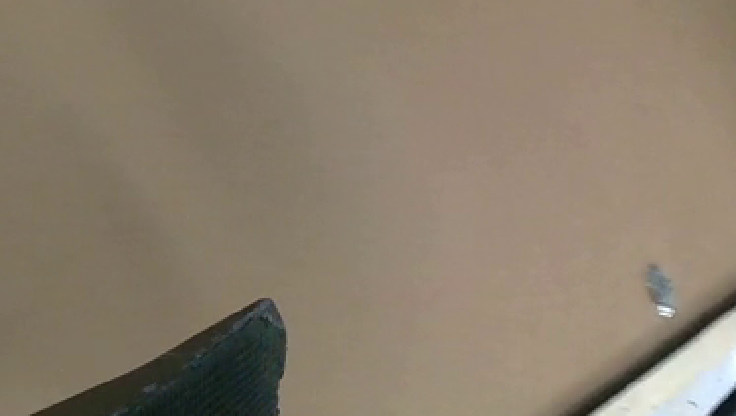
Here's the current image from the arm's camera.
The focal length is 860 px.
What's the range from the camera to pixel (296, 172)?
263 mm.

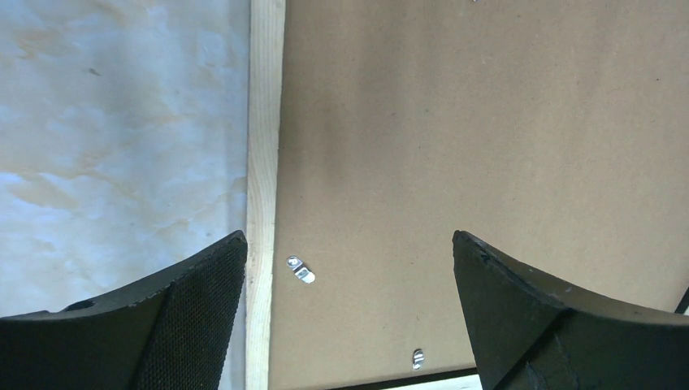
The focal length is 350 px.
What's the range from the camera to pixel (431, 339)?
294 mm.

